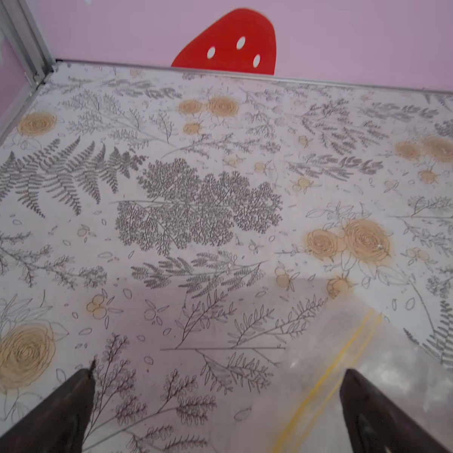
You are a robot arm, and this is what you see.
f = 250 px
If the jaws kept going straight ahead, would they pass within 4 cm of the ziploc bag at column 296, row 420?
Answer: No.
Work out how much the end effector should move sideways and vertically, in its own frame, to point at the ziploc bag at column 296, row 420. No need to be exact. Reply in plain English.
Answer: It's 5 cm right and 8 cm down.
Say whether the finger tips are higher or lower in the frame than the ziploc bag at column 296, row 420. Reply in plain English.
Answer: The finger tips are higher in the frame.
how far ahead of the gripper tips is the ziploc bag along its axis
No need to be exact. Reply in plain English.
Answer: 3 cm from the fingertips.
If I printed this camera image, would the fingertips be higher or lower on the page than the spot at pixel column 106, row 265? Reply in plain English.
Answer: In the camera image, the fingertips appear lower than the spot at pixel column 106, row 265.
